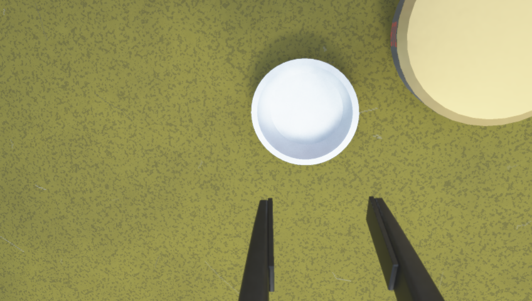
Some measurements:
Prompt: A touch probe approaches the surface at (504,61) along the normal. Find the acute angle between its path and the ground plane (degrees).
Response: about 90°

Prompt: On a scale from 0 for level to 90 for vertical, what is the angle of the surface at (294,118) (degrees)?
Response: about 0°

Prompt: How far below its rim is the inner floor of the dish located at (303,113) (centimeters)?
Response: about 1.4 centimeters

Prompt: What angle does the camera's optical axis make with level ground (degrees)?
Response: about 72°

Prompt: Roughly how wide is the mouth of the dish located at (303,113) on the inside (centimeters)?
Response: about 5.2 centimeters

